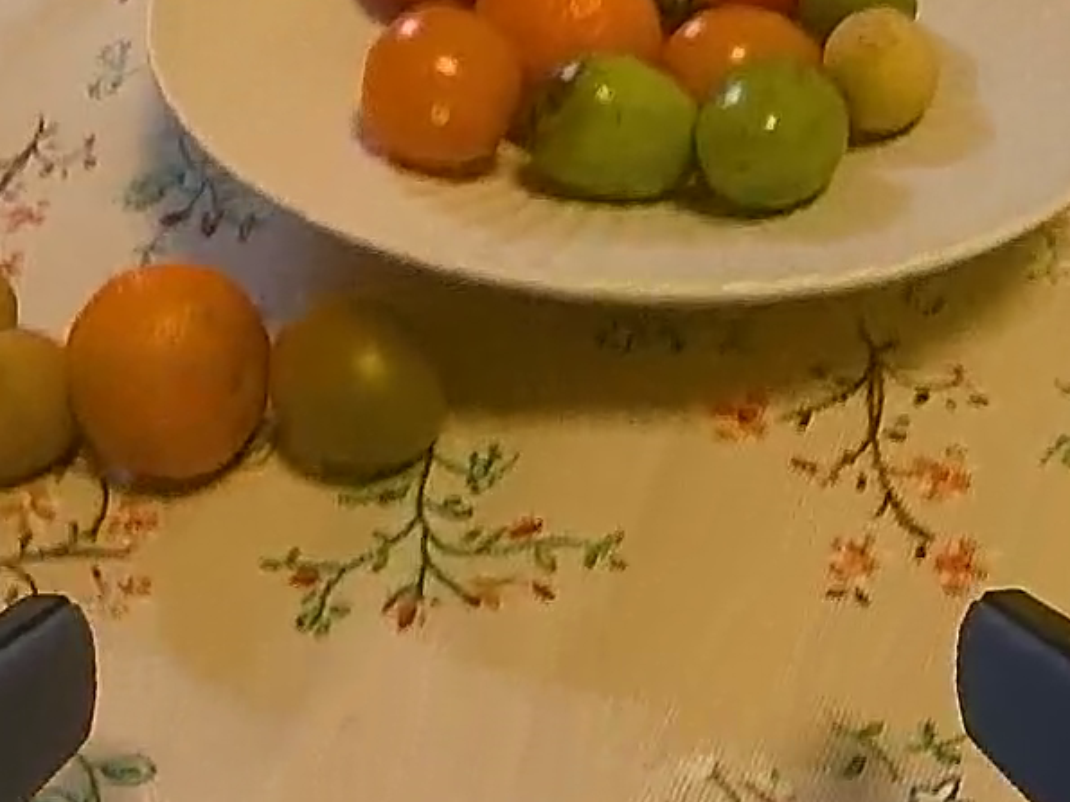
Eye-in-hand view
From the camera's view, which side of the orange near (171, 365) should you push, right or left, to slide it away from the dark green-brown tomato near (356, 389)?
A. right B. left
A.
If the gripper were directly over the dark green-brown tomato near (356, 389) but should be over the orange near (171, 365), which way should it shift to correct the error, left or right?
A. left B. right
A.
